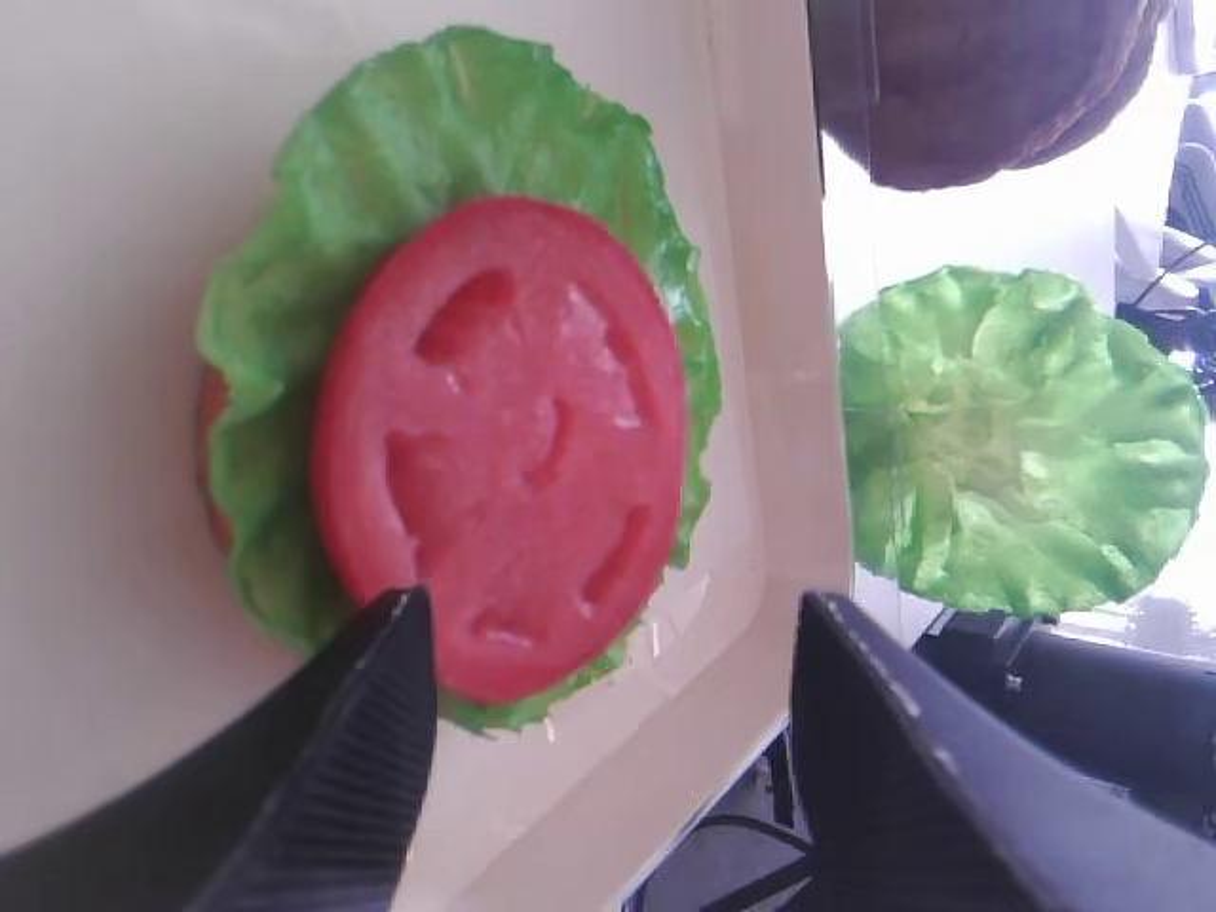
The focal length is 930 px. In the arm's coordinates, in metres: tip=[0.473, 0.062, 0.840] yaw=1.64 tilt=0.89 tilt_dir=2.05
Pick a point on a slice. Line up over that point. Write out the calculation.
Slice: pixel (500, 432)
Where the gripper would land: (456, 589)
Gap right in the image ≈ 0.009 m
Gap up in the image ≈ 0.023 m
Image right, in the arm's axes = (cos(yaw), sin(yaw)) = (cos(1.64), sin(1.64)) = (-0.069, 0.998)
Image up, in the arm's axes = (-sin(yaw), cos(yaw)) = (-0.998, -0.069)
Move = gap right × image right + gap up × image up = 0.009 × (-0.069, 0.998) + 0.023 × (-0.998, -0.069) = (-0.024, 0.007) m
Target = tip + move = (0.473, 0.062) + (-0.024, 0.007) = (0.449, 0.069) m
Length of the move = √((-0.024)² + 0.007²) = 0.025 m
Already lined up (within 0.02 m)? 0.025 ≥ 0.02, so no
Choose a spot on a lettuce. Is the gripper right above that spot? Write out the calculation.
Lettuce: pixel (1028, 466)
Where the gripper would land: (456, 589)
Gap right in the image ≈ 0.211 m
Gap up in the image ≈ 0.000 m
Image right, in the arm's axes = (cos(yaw), sin(yaw)) = (cos(1.64), sin(1.64)) = (-0.069, 0.998)
Image up, in the arm's axes = (-sin(yaw), cos(yaw)) = (-0.998, -0.069)
Move = gap right × image right + gap up × image up = 0.211 × (-0.069, 0.998) + 0.000 × (-0.998, -0.069) = (-0.015, 0.211) m
Target = tip + move = (0.473, 0.062) + (-0.015, 0.211) = (0.458, 0.273) m
Length of the move = √((-0.015)² + 0.211²) = 0.212 m
Lined up (within 0.02 m)? 0.212 ≥ 0.02, so no
